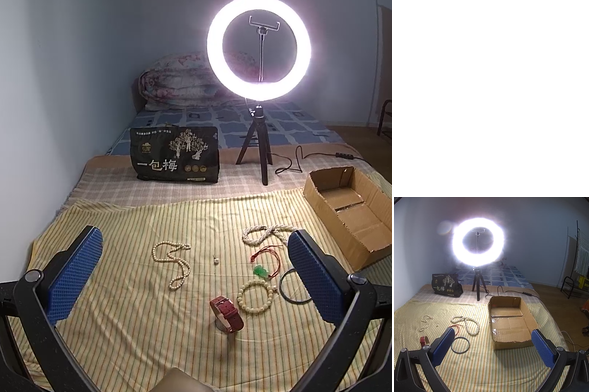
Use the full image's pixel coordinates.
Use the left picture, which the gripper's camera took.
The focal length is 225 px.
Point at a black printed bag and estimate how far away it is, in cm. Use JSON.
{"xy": [174, 155], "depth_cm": 58.2}
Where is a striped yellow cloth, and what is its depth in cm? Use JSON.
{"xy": [127, 336], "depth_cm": 25.1}
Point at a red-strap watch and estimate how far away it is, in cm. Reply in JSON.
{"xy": [227, 315], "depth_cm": 24.0}
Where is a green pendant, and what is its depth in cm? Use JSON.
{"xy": [261, 271], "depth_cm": 34.0}
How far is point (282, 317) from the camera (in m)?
0.26
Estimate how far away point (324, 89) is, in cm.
171.6
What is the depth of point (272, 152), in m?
0.72
